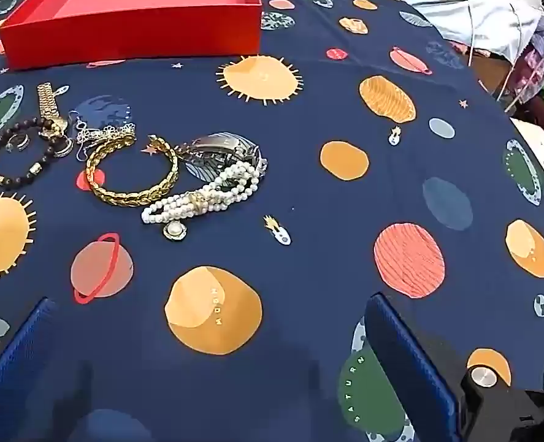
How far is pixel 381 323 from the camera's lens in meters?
0.11

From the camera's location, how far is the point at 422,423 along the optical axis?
0.260 ft

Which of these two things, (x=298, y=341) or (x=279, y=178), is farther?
(x=279, y=178)

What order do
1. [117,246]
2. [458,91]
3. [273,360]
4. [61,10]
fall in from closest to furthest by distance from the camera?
[273,360]
[117,246]
[458,91]
[61,10]

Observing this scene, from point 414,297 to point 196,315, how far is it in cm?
11.8

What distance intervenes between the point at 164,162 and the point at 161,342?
11.9cm

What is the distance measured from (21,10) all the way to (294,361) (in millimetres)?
389

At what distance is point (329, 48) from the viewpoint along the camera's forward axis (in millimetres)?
341

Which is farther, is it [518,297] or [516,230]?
[516,230]

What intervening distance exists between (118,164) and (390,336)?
19.8 centimetres

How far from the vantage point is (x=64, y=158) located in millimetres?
229

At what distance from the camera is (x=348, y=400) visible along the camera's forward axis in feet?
0.54

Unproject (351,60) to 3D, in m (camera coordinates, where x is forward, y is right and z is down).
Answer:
(0.332, 0.079, -0.148)

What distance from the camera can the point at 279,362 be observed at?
0.17 metres

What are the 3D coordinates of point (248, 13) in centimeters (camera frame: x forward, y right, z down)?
(27.7, -1.5, -16.8)

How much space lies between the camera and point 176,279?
0.19 meters

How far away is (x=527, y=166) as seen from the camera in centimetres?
27.9

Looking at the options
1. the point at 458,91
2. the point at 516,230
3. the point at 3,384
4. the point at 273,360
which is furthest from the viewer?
the point at 458,91

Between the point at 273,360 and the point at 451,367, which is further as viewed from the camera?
the point at 273,360

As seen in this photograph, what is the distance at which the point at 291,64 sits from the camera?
1.028 ft

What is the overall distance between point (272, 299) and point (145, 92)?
7.51 inches

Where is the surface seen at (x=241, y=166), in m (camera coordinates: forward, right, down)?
(0.219, -0.018, -0.032)

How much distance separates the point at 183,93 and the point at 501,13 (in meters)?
0.65
